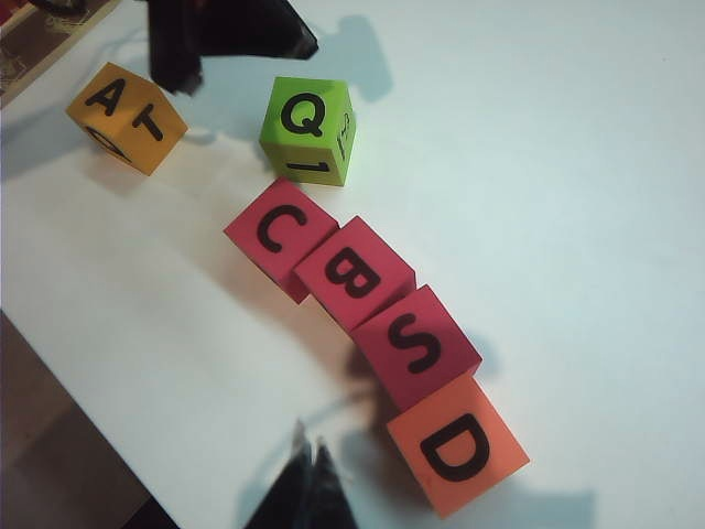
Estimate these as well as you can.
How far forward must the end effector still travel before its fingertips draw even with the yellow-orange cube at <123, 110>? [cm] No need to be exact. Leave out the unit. 29
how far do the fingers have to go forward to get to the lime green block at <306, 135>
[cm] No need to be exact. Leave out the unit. 26
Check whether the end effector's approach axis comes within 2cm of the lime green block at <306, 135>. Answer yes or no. No
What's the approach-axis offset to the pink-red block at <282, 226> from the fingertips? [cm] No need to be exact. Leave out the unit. 21
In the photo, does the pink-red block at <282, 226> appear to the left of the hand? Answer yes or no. Yes
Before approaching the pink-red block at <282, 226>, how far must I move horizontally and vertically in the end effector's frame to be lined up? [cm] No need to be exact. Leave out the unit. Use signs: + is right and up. [-4, -6]
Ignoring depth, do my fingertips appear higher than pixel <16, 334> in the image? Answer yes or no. No
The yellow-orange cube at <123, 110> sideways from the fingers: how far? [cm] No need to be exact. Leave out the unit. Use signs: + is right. -16
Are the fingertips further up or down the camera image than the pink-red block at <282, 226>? Down
